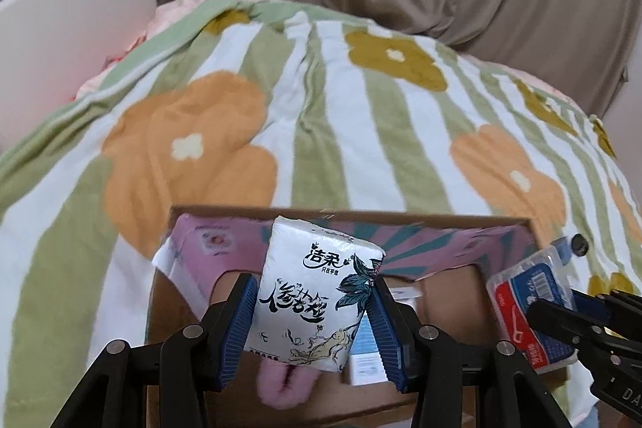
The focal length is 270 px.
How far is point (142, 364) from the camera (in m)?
0.062
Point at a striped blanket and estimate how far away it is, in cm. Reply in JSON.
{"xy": [265, 103], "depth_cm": 37.4}
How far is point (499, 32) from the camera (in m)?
0.692
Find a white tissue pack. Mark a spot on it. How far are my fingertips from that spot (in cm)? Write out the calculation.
Where the fingertips would meet: at (310, 281), depth ≈ 13.1 cm
White tissue pack: at (317, 283), depth ≈ 10.5 cm
Forward = object depth - fingertip depth = 10.5 - 13.1 = -2.6 cm
Right of the fingertips ≈ 0.3 cm
Down from the fingertips ≈ -0.6 cm
Straight-line distance = √(forward² + right² + down²) = √((-2.6)² + 0.3² + (-0.6)²) = 2.7 cm
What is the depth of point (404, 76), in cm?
52.4
